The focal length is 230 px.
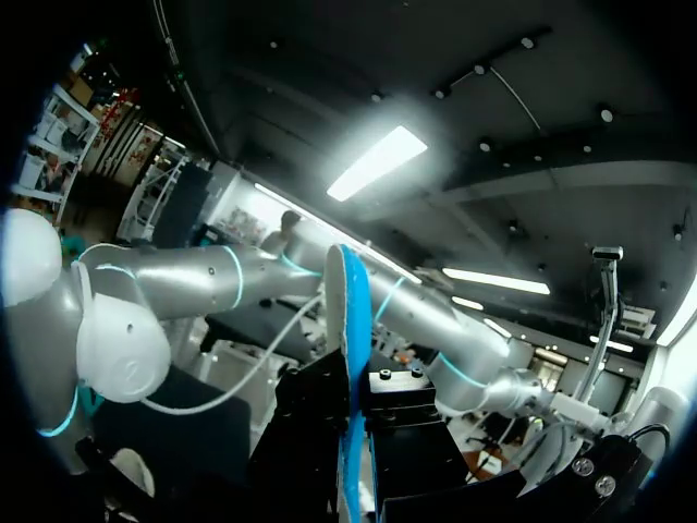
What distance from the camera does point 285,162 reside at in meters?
4.178

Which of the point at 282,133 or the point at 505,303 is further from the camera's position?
the point at 505,303

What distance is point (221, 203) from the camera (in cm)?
415.4

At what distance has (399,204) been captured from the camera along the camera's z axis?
3.573m

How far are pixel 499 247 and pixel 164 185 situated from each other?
215.08 inches

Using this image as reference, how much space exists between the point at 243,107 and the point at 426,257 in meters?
4.835

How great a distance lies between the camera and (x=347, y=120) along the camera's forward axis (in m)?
2.562

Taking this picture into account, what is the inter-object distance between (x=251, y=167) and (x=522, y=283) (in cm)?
594.9

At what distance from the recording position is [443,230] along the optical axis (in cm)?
371.5

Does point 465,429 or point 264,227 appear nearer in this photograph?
point 465,429

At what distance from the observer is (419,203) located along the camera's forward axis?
317.8 cm

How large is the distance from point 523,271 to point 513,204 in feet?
5.613

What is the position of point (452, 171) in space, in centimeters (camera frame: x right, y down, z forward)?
(119.8, -119.0, 249.0)

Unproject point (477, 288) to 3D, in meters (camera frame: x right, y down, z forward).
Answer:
(2.755, 0.452, 4.679)

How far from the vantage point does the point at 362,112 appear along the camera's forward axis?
7.695 feet

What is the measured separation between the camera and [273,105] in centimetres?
274.0

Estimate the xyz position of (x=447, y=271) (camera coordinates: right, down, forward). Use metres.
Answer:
(2.009, 0.082, 4.785)

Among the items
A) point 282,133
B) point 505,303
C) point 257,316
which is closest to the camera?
point 257,316

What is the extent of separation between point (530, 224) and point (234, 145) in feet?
18.604

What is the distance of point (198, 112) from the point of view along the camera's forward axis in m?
2.731

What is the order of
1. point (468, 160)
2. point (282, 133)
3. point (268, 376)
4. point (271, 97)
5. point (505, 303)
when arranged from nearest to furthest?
point (268, 376) → point (468, 160) → point (271, 97) → point (282, 133) → point (505, 303)

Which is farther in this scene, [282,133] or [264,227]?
[264,227]

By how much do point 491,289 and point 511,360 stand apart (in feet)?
6.638
